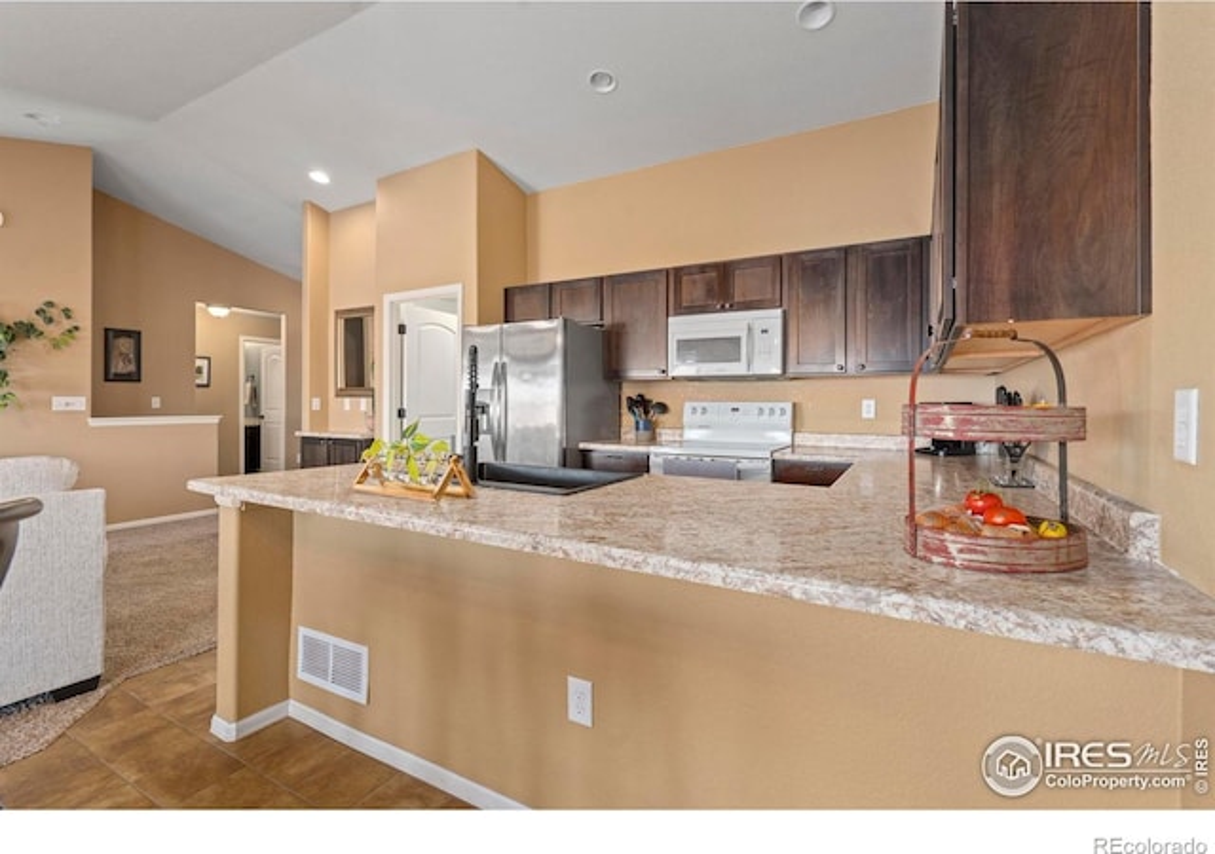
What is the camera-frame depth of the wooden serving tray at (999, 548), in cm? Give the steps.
Opposite edges: (908, 549), (1088, 554)
Physical size parallel to the image plane ≈ 27.9 cm
Apparent size = √((1088 − 908)² + (554 − 549)²) = 180 px
Focal length ≈ 550 px
Distance = focal length × physical size ÷ apparent size = 550 × 27.9 ÷ 180 = 85.2 cm
